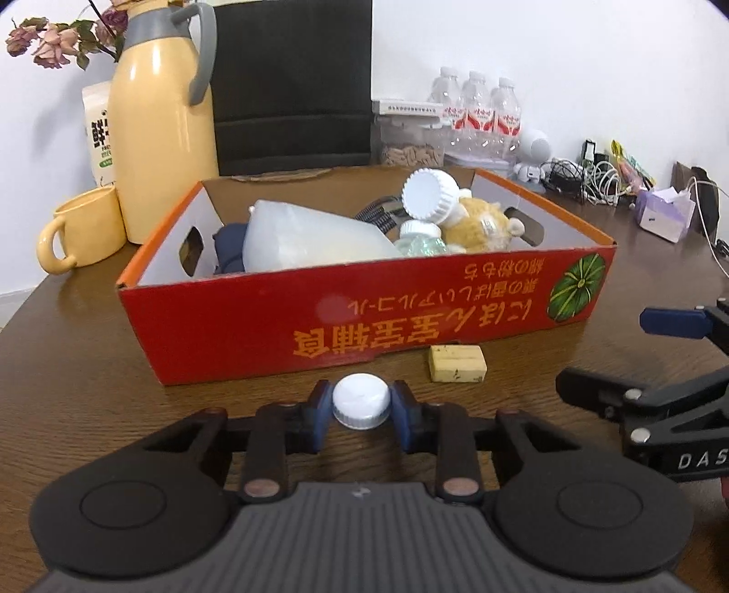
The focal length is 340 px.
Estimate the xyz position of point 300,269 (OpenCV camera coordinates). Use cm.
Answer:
(-2.8, -1.6, 15.2)

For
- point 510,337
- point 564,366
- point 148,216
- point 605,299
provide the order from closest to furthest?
point 564,366, point 510,337, point 605,299, point 148,216

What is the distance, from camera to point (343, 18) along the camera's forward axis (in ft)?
1.19

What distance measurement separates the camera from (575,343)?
0.22m

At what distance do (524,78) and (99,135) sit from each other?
78.0 cm

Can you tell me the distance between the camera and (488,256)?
0.570ft

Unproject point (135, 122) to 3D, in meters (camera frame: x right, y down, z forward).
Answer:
(-0.250, -0.201, 0.272)

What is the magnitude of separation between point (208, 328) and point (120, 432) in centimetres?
8.6

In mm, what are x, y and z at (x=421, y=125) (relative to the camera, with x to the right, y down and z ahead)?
(87, -264, 449)

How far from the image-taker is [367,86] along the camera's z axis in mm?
425

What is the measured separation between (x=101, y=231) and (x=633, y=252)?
28.29 inches

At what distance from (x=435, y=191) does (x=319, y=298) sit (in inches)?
4.49

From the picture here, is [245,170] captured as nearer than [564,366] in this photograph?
No

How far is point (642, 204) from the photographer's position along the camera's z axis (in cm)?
50.0

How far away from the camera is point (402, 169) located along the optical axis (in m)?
0.36

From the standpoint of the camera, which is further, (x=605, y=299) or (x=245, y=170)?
(x=245, y=170)

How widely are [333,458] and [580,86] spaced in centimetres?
88.7

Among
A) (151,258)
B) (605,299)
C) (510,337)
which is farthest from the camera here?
(605,299)

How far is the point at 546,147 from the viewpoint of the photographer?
569 millimetres

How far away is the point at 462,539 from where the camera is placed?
44 millimetres

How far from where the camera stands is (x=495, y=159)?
523mm

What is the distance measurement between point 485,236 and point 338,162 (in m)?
0.34

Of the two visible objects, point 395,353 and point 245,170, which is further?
point 245,170
